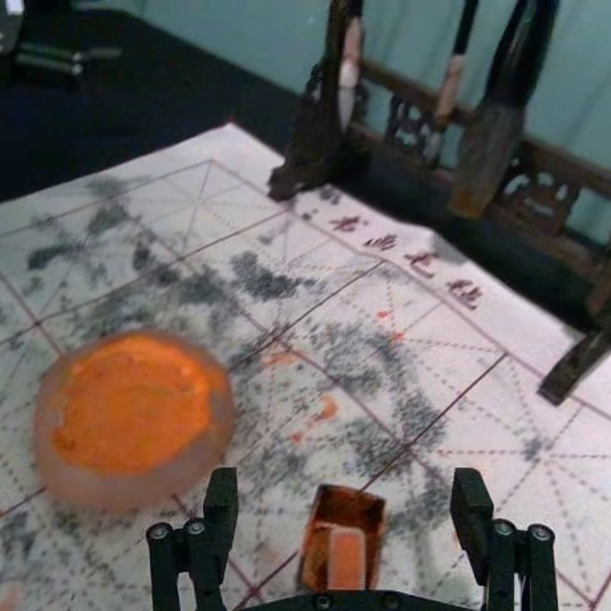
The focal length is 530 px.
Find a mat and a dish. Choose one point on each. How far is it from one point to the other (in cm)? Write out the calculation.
Mat: pixel (563, 457), depth ≈ 26.2 cm
Dish: pixel (100, 496), depth ≈ 22.0 cm
Gap in the image plane ≈ 21.6 cm
Depth gap = 26.2 - 22.0 = 4.2 cm
Straight-line distance = √(gap in the image plane² + depth gap²) = √(21.6² + 4.2²) = 22.0 cm
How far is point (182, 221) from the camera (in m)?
0.39
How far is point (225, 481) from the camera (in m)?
0.15
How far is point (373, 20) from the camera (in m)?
0.47
